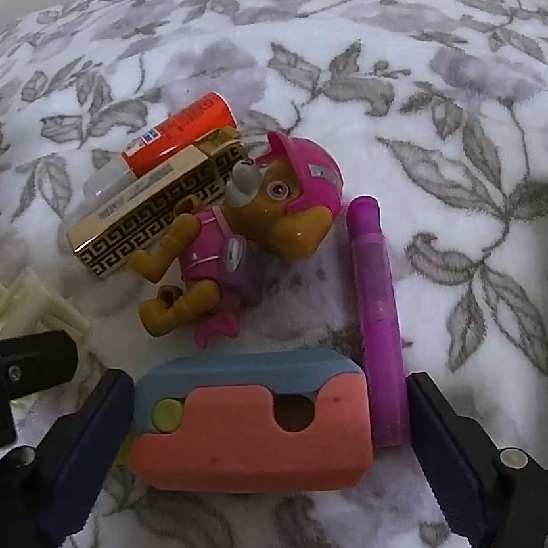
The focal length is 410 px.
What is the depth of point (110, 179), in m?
0.163
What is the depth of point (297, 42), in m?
0.210
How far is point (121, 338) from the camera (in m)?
0.143
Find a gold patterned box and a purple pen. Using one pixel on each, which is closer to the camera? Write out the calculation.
Gold patterned box: pixel (140, 213), depth ≈ 14.9 cm
Purple pen: pixel (381, 337), depth ≈ 11.5 cm
Depths: 11.5 < 14.9
Closer: purple pen
